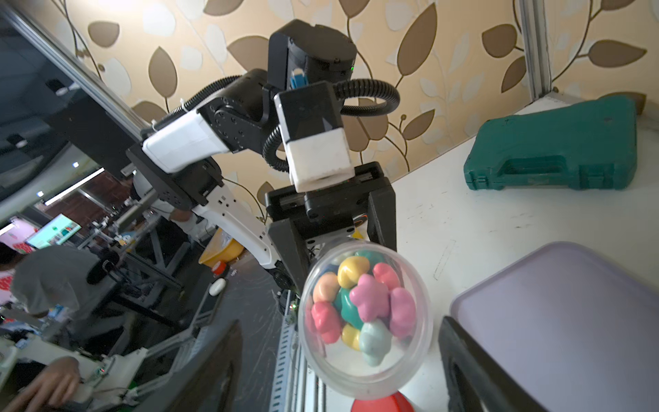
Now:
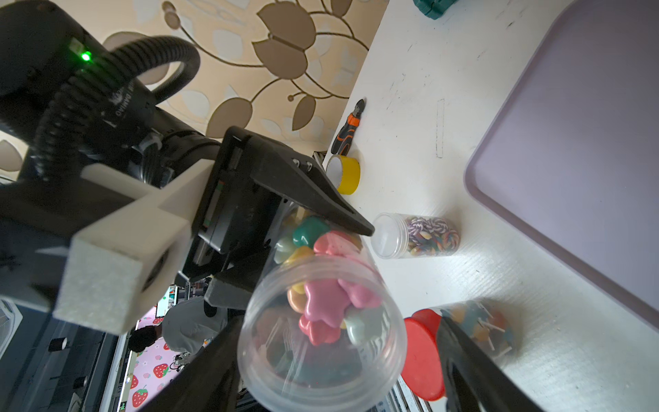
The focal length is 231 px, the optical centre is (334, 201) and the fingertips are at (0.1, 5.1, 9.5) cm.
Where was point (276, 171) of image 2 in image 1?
[385, 204]
